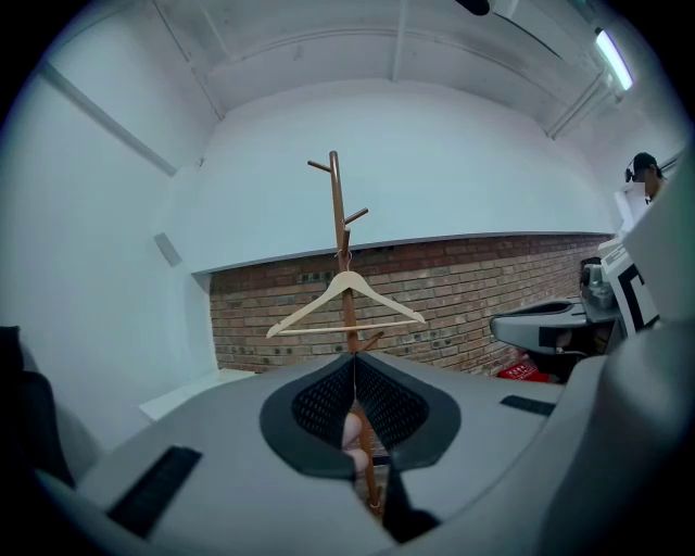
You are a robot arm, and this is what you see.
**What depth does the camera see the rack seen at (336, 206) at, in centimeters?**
Roughly 49.0 centimeters

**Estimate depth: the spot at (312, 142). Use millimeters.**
Roughly 851 millimeters

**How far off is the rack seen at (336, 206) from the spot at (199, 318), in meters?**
Roughly 1.082 meters

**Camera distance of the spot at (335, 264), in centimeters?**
Roughly 89.7 centimeters

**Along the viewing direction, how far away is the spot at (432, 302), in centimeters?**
Roughly 84.1 centimeters

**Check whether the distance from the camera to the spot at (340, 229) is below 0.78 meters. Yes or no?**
Yes

